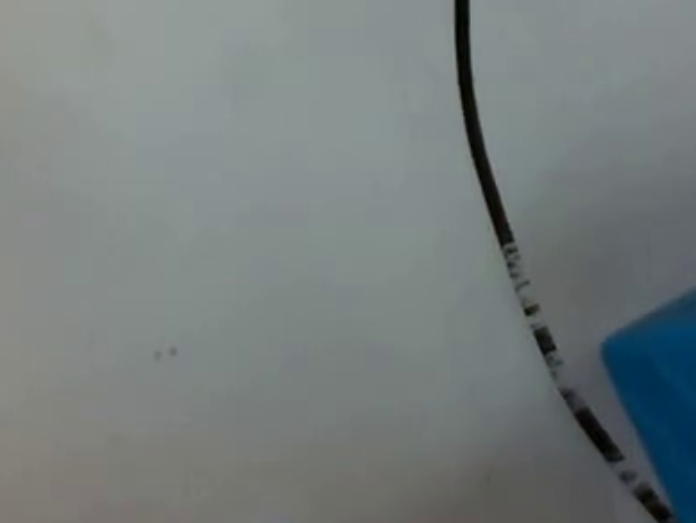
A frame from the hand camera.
is the point at (179, 147) behind the point at (645, 292) depth-wise
Answer:
no
At what distance from the camera does the point at (174, 197) appear?
Answer:
5.3 inches
is the point at (185, 332) nearer to camera compared to the point at (607, 63)
Answer:
yes
What is the distance between the point at (607, 63) and the point at (185, 332), measured point to point?
Answer:
2.9 inches
Camera-to-point at (509, 145) range?
Answer:
6.0 inches
Range to the point at (358, 249)?
Answer:
5.6 inches
